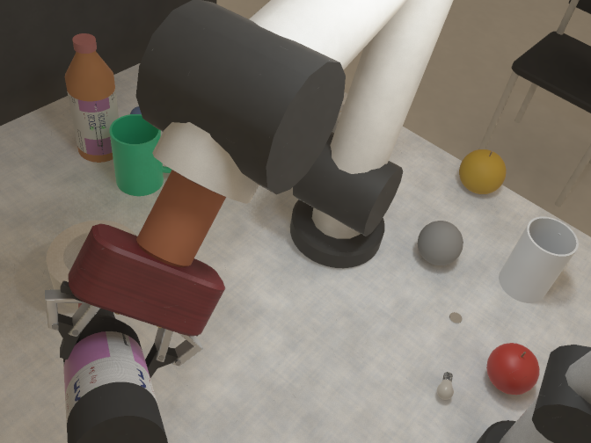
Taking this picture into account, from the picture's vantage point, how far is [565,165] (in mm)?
2635

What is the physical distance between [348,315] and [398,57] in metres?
0.346

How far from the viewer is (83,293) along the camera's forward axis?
44.6cm

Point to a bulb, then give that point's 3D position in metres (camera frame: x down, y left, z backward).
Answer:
(446,387), at (0.206, -0.187, -0.756)

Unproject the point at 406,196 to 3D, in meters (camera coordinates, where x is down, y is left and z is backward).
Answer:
(-0.041, -0.184, -1.011)

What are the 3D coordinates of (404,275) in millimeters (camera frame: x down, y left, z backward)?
(79, -159, -896)

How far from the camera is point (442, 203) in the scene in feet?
3.314

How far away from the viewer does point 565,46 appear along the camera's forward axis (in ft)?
7.908

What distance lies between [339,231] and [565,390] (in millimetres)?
393

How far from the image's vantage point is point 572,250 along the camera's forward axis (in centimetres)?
83.2

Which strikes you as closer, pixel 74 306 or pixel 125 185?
pixel 74 306

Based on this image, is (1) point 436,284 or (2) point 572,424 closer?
(2) point 572,424

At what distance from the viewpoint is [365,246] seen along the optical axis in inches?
34.60

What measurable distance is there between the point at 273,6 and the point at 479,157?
61.3 centimetres

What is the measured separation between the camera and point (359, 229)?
82.7 centimetres

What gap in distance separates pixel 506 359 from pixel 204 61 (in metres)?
0.541

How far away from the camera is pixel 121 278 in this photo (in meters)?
0.449

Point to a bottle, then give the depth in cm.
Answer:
(110, 387), 41.4 cm

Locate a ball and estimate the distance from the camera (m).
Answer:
(440, 243), 0.870 m

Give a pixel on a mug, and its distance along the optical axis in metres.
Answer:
(536, 263), 0.830 metres

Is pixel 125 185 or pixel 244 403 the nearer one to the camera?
pixel 244 403
